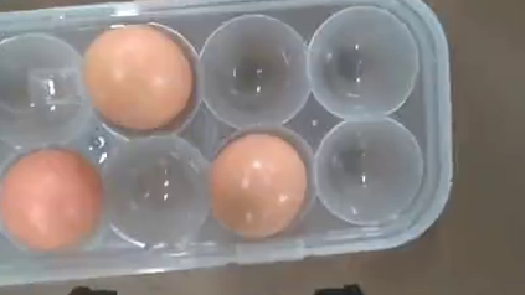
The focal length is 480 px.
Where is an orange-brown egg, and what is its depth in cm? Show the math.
Position in the image: (139, 73)
Edges: (85, 78), (192, 78)
Span in pixels = 192 - 85 = 107 px
True span: about 4.3 cm
Distance = focal length * true span / span in pixels = 480 * 4.3 / 107 = 19.3 cm
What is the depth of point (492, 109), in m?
0.240
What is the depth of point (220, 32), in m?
0.206
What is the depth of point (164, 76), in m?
0.189
